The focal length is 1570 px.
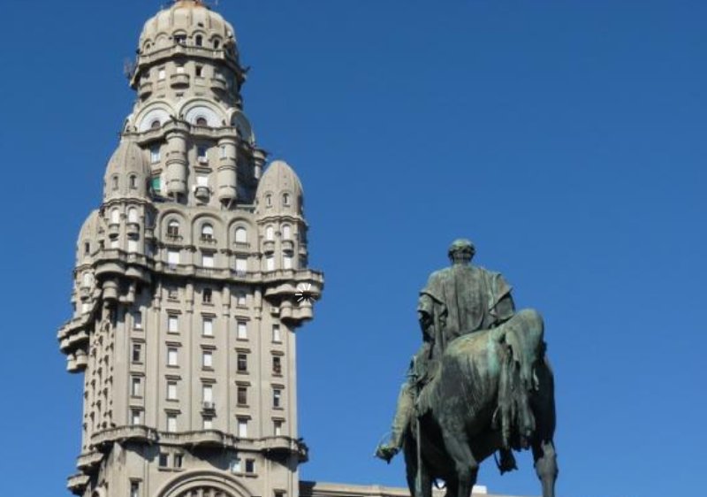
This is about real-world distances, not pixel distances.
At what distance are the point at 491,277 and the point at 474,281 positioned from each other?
0.24 m

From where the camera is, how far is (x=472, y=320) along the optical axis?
2083 centimetres

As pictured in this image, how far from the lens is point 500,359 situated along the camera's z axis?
64.4 feet

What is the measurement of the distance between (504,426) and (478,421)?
1.92 feet

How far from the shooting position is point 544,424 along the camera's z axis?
2002cm

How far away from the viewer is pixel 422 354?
2094 centimetres

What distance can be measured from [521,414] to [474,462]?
1110mm

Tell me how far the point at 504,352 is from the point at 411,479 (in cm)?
270

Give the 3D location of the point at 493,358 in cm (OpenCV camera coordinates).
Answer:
(176, 138, 1966)

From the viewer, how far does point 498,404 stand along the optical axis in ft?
64.2

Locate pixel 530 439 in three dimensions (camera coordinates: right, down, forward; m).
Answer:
(2.24, 2.42, 19.78)

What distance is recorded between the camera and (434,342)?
821 inches

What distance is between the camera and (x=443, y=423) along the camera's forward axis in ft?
66.1

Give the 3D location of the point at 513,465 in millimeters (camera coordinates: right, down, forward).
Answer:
(2074, 2806, 20250)

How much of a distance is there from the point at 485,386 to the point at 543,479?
4.51 feet

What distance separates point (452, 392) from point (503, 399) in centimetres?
83

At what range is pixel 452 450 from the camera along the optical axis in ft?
65.9

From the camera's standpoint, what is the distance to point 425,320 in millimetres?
20859
